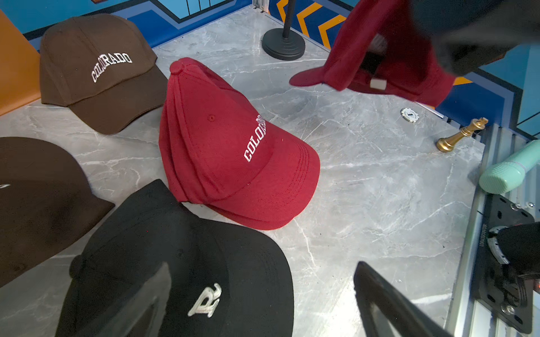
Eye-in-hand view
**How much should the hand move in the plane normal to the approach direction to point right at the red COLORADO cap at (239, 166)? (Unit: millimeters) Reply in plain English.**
The in-plane displacement from the gripper axis to the red COLORADO cap at (239, 166) amounts to 32 millimetres to the left and 22 millimetres down.

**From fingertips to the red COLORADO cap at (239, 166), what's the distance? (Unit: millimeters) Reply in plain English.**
The fingertips are 157 millimetres from the red COLORADO cap at (239, 166).

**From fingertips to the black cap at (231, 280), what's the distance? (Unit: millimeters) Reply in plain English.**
The fingertips are 158 millimetres from the black cap at (231, 280).

